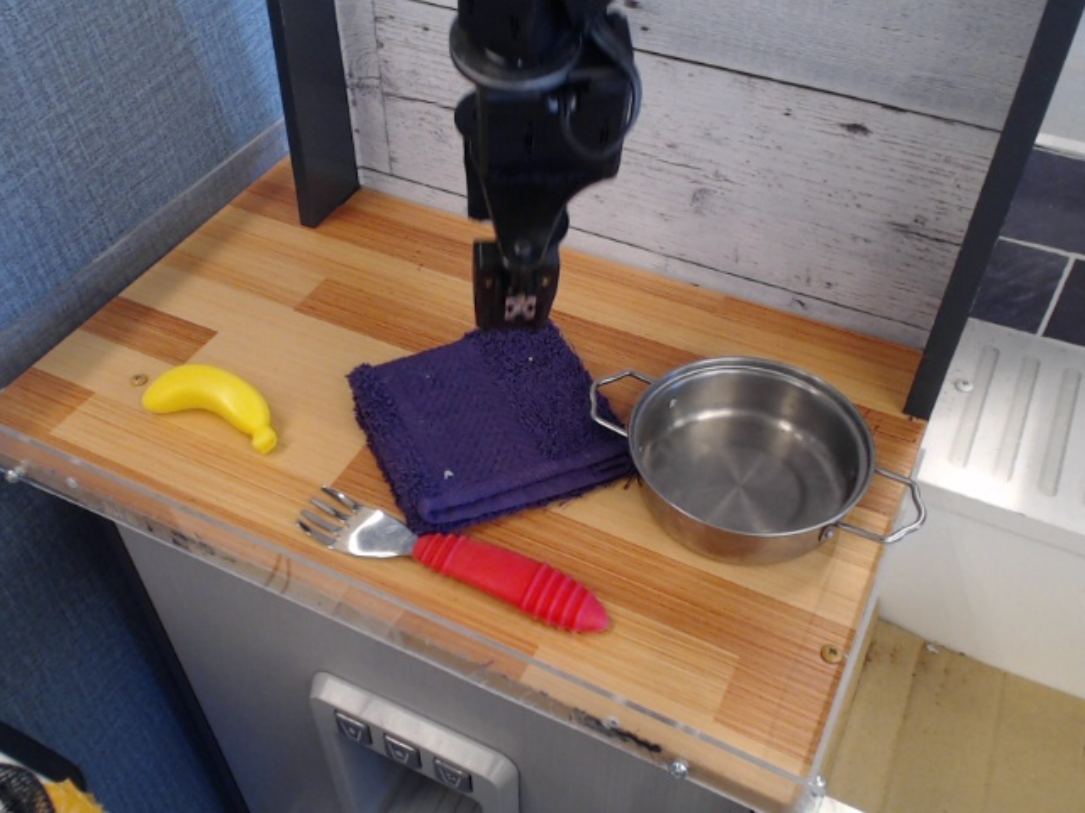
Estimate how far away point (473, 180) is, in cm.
40.0
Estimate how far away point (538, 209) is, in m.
0.34
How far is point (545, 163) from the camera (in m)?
0.34
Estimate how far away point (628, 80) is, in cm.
30.9
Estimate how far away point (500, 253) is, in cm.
34.3
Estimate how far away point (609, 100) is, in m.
0.31
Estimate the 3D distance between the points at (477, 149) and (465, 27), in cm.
5.1
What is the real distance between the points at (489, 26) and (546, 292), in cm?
9.3
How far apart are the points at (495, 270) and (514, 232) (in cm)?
1.6
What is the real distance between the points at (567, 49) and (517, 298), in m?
0.08
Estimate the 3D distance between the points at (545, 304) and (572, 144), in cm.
5.8
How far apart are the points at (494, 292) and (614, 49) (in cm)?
8.8
